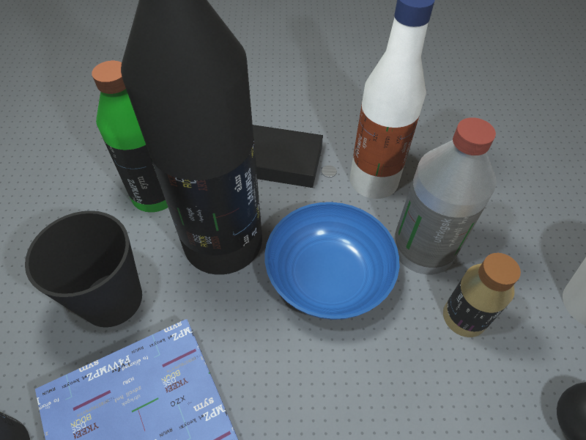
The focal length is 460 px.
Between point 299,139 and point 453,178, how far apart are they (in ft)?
0.77

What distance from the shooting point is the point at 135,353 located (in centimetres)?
40.9

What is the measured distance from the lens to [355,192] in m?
0.56

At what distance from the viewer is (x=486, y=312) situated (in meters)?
0.41

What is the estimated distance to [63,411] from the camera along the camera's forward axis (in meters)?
0.38

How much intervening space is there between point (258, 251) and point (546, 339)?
302 millimetres

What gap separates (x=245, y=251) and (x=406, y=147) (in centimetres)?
20.2

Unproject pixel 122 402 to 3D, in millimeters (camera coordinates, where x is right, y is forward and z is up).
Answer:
(-141, 385, -152)

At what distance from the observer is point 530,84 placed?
26.58 inches

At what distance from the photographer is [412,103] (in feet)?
1.44

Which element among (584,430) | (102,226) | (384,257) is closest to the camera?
(584,430)

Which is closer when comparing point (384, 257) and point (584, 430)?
point (584, 430)

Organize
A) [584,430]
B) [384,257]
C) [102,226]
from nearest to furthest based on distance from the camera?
[584,430]
[102,226]
[384,257]

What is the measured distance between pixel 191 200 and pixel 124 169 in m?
0.13

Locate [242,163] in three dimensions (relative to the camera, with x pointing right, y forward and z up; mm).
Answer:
(-41, 377, 46)

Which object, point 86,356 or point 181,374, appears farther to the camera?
point 86,356

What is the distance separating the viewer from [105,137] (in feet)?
1.47

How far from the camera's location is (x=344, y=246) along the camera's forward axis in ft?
1.67

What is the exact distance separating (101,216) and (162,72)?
18.1 centimetres

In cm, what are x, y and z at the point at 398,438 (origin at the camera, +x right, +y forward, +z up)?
(9.2, 40.2, -18.9)

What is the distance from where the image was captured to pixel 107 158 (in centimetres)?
58.7

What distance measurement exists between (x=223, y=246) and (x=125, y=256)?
0.303 ft

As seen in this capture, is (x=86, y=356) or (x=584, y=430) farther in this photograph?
(x=86, y=356)
